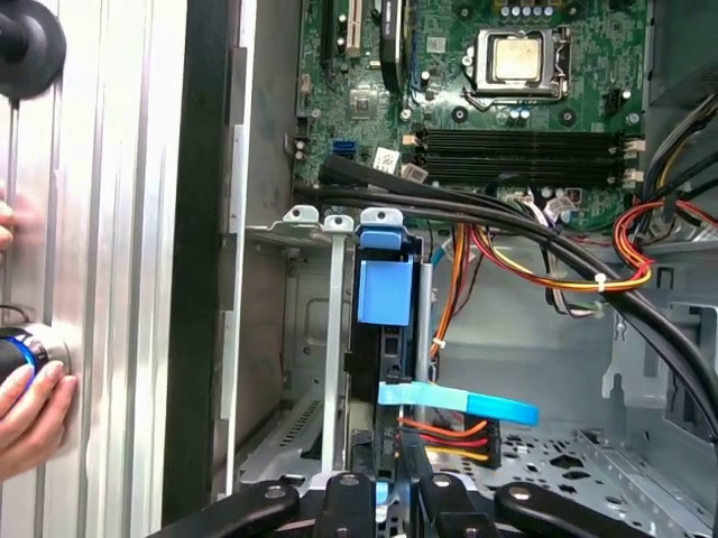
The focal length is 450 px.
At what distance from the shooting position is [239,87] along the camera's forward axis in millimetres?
181

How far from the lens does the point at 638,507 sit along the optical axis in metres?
0.224

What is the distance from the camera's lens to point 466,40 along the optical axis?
0.322 meters

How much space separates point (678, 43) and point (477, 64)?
127 mm

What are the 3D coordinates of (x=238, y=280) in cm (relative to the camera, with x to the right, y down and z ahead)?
(-4.9, 0.3, 18.1)

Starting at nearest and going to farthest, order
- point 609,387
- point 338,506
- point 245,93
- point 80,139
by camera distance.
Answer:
point 338,506
point 245,93
point 609,387
point 80,139

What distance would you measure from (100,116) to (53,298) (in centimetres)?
16.0

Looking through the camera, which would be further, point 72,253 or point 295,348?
point 72,253

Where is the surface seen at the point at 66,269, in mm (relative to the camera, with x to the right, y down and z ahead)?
(-248, -4, 372)

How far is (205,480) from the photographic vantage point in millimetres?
176

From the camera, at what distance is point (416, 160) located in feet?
1.044

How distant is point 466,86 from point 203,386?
0.270 m

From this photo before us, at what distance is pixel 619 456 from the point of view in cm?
29.7

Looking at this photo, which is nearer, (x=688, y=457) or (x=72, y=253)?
(x=688, y=457)

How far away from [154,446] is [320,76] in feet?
1.070

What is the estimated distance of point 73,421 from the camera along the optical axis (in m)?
0.368

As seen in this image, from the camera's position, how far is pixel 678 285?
261mm
